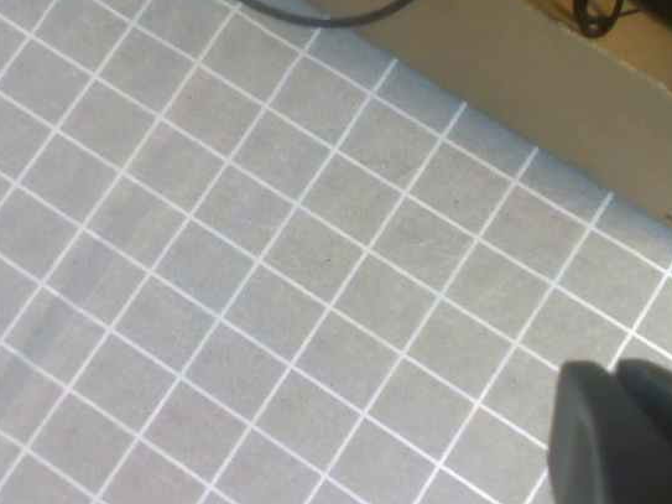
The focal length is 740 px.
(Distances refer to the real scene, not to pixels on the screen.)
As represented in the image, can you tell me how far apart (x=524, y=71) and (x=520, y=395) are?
170 millimetres

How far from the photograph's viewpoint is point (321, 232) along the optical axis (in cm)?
42.6

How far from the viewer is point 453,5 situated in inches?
13.75

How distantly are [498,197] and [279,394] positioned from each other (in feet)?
0.547

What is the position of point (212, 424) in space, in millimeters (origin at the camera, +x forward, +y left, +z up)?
(406, 68, -95)

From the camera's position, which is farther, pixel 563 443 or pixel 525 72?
pixel 525 72

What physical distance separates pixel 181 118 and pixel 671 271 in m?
0.291

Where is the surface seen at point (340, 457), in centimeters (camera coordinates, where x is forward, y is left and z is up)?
(40.2, -0.3, -11.2)

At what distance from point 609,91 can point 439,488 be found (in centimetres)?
21.7

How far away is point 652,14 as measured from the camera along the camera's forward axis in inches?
17.52

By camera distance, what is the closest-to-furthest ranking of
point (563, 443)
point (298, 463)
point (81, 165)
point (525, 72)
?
1. point (563, 443)
2. point (525, 72)
3. point (298, 463)
4. point (81, 165)

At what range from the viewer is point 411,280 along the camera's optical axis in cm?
42.0

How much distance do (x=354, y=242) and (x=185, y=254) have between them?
0.097m

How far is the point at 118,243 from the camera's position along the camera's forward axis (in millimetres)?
426

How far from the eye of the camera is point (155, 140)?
0.437m

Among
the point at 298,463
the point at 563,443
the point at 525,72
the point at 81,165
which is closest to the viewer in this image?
the point at 563,443

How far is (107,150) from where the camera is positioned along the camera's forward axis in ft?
1.431

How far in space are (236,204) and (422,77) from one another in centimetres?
13.2

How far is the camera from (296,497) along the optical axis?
0.398 m

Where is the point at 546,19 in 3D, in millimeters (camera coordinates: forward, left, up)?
(312, -86, 95)

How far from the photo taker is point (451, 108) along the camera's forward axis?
1.441ft

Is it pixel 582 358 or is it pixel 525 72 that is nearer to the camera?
pixel 525 72
